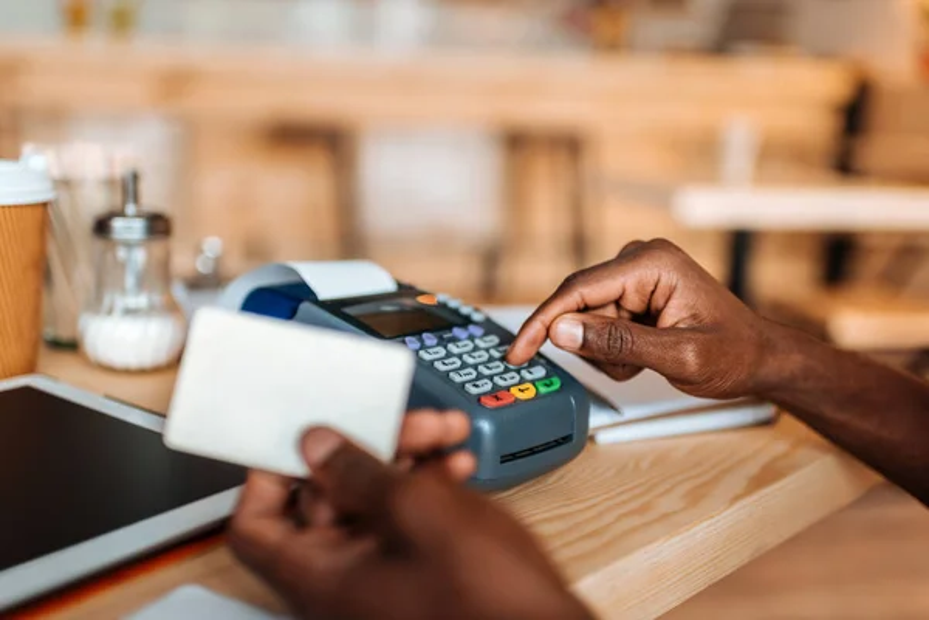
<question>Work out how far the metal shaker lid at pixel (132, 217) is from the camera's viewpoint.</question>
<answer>The depth is 98.6 cm.</answer>
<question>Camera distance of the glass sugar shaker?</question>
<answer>Roughly 102.6 cm.</answer>
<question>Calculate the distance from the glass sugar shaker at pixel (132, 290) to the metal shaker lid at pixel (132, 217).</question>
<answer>Straight line: 6.1 cm.</answer>
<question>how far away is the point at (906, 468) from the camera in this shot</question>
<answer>Approximately 91.5 cm.</answer>
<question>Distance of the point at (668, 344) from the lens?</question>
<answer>Roughly 87.0 cm from the viewpoint.</answer>
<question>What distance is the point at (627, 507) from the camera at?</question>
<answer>It's 81.4 cm away.</answer>
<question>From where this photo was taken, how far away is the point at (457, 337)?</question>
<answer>Roughly 87.8 cm.</answer>
